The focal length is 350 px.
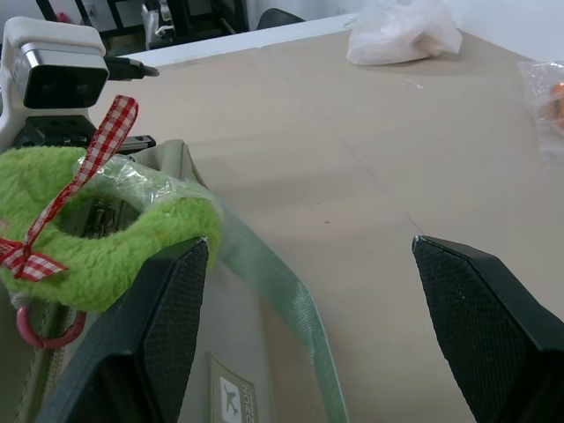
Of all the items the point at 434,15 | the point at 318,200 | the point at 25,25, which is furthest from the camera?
the point at 434,15

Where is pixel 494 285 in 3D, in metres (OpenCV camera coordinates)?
(0.043, 0.014, 0.069)

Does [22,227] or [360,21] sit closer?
[22,227]

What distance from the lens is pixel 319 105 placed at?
0.495 m

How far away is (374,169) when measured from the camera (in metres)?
0.376

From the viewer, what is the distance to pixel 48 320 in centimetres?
10.3

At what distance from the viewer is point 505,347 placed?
0.063m

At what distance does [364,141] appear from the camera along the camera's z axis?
419 mm

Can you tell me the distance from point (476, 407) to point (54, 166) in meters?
0.133

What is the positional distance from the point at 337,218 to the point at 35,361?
10.19 inches

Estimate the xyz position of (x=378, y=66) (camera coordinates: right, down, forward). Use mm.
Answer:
(164, -236, 568)

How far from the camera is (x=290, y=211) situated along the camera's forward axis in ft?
1.113

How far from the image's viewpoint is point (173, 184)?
114mm

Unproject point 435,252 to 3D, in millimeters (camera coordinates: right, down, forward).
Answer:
(40, 10, 89)

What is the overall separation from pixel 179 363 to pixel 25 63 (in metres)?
0.177

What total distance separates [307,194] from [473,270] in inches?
11.22

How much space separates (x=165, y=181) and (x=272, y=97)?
1.461 feet

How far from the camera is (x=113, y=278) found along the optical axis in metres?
0.092

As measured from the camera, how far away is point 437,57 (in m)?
0.568

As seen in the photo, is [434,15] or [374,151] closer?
[374,151]

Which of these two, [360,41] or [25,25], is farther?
[360,41]

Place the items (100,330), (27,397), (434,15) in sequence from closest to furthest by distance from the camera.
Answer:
1. (100,330)
2. (27,397)
3. (434,15)

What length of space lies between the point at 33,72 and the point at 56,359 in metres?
0.144
